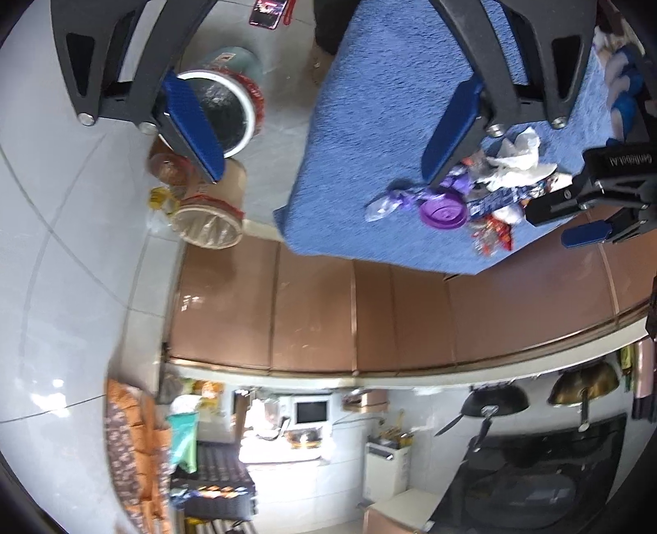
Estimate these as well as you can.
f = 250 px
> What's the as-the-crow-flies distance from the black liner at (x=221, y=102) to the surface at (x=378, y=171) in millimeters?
542
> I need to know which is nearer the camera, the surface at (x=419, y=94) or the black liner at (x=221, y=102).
surface at (x=419, y=94)
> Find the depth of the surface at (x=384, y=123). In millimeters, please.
265
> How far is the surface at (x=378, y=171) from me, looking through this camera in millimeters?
340
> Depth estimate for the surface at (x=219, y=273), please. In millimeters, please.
1093
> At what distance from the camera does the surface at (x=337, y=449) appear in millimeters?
1467
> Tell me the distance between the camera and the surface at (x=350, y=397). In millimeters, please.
1220
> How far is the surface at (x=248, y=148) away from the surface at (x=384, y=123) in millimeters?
723
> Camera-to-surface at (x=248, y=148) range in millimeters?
852
